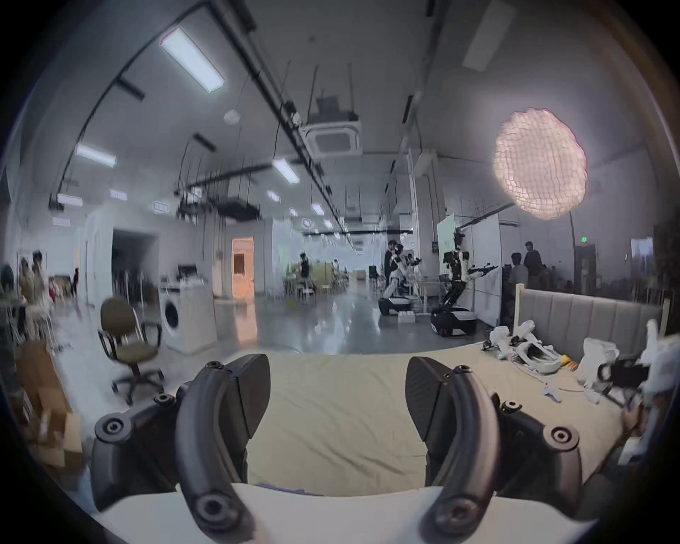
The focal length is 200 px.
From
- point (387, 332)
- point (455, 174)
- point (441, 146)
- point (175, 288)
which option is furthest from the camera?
point (455, 174)

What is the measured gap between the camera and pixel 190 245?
6228 mm

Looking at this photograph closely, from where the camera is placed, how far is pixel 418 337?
8.762 feet

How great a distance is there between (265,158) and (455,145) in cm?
652.8

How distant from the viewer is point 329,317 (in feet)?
14.04

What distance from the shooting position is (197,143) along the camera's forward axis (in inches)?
176.94

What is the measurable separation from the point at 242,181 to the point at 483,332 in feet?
27.62

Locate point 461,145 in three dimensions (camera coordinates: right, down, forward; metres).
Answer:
(4.048, -4.262, 5.049)

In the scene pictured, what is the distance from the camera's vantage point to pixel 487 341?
0.98 m

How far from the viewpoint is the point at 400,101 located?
3.67 metres

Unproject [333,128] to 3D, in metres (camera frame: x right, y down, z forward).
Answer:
(-0.118, -2.317, 2.684)

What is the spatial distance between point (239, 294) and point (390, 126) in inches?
300.95

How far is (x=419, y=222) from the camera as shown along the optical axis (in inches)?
234.93

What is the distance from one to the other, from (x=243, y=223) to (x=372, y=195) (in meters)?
5.43

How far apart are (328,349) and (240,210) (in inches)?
238.65

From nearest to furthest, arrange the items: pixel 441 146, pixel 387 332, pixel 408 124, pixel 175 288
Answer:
pixel 175 288
pixel 387 332
pixel 408 124
pixel 441 146

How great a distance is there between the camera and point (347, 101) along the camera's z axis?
3824 mm

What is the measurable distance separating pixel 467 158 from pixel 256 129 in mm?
7277

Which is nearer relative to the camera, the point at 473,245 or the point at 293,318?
the point at 473,245

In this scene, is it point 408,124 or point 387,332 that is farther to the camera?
point 408,124

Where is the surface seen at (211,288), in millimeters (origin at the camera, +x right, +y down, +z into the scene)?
(-1716, 203, 2314)

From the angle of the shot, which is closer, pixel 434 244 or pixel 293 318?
pixel 293 318

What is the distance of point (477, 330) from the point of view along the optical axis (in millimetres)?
2573
